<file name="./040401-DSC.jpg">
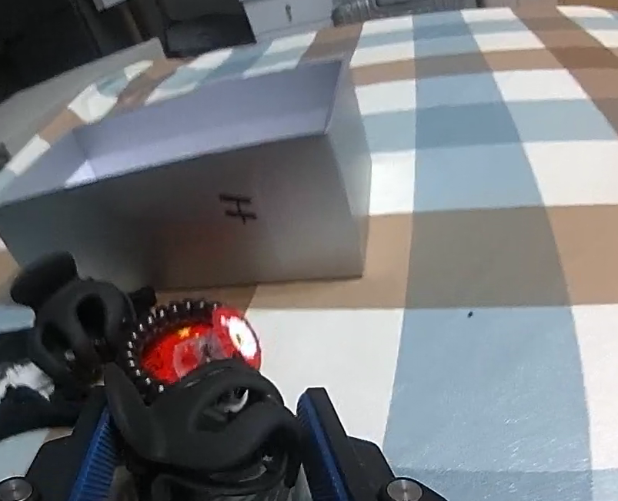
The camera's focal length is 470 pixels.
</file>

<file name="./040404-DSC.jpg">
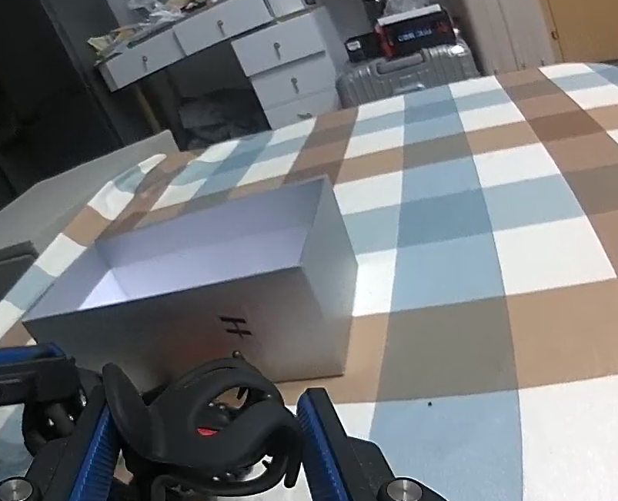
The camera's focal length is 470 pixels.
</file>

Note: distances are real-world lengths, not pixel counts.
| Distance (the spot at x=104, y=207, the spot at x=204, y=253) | 14 in. |
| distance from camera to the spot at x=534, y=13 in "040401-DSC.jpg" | 19 in. |
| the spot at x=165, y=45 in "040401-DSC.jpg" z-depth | 77 in. |
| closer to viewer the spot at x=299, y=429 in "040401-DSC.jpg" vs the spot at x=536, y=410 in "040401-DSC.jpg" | The spot at x=299, y=429 in "040401-DSC.jpg". |
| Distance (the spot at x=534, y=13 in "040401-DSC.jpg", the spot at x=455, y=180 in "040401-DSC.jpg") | 16 in. |
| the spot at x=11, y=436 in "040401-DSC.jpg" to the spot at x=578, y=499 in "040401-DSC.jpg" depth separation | 2 in. |
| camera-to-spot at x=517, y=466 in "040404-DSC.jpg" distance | 6 in. |
